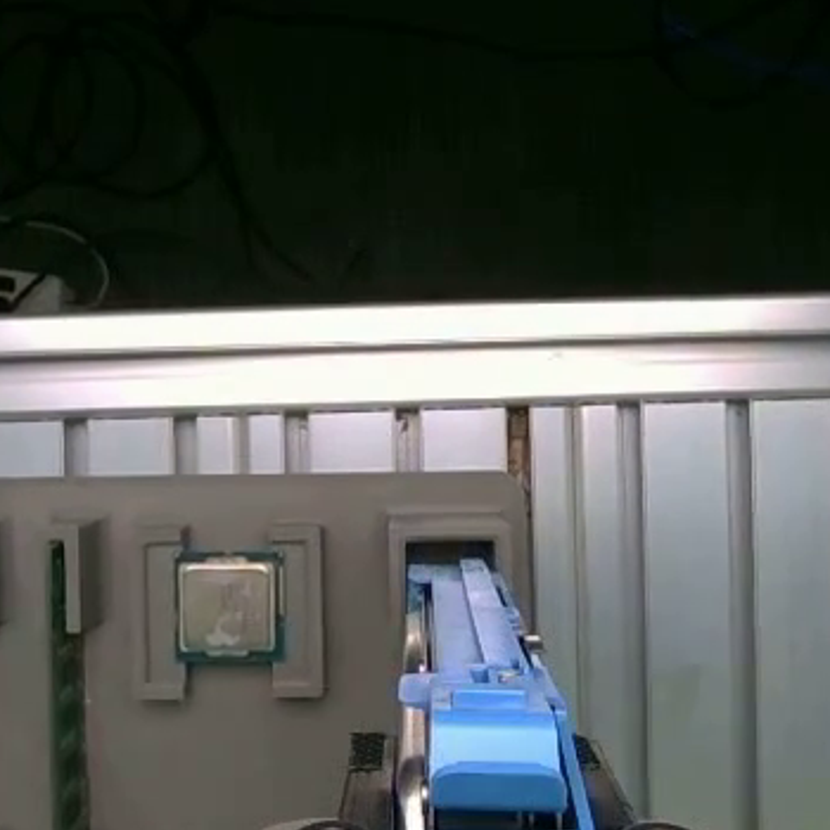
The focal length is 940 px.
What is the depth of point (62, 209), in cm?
117.8
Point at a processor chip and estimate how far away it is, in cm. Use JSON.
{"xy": [231, 589], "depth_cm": 31.7}
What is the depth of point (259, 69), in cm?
117.6
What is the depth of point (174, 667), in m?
0.321
